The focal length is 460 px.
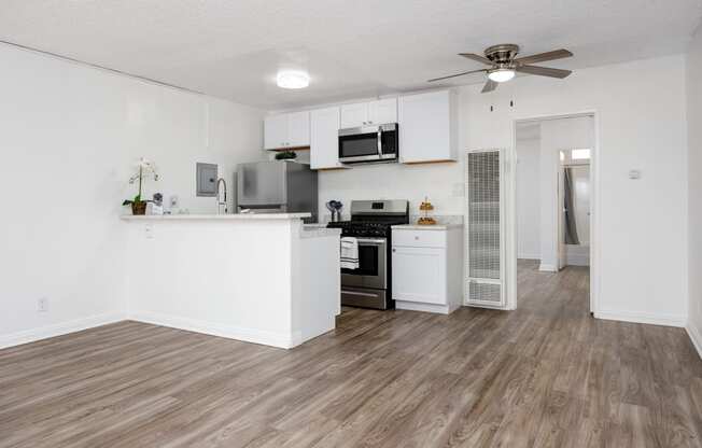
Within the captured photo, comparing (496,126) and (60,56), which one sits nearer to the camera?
(60,56)

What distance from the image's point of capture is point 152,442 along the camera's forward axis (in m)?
2.04

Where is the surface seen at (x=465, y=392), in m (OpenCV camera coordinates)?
(0.64, 0.94, 2.59)

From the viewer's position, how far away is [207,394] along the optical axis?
8.42 feet

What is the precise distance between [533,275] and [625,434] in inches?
211

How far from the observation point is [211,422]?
2223 mm

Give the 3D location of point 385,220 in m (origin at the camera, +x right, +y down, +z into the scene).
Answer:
(0.40, -0.04, 5.36)

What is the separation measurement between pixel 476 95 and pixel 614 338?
2672 millimetres

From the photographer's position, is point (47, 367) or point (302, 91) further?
point (302, 91)

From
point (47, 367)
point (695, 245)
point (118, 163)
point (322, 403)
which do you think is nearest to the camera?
point (322, 403)

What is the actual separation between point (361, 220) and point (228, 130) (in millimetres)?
1911

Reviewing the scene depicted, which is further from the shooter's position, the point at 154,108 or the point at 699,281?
the point at 154,108

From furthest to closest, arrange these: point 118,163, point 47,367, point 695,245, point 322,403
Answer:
point 118,163 → point 695,245 → point 47,367 → point 322,403

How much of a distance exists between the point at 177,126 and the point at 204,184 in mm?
700

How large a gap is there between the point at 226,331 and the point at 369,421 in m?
1.82

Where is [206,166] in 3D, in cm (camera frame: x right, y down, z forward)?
(-164, -65, 526)

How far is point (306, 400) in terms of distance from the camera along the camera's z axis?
2486 millimetres

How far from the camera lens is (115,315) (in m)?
4.32

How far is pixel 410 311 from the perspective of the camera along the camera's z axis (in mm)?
4695

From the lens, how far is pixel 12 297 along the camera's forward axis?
11.8 ft

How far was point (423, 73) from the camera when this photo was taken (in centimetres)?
447

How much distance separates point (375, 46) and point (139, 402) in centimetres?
301

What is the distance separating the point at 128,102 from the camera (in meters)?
4.44
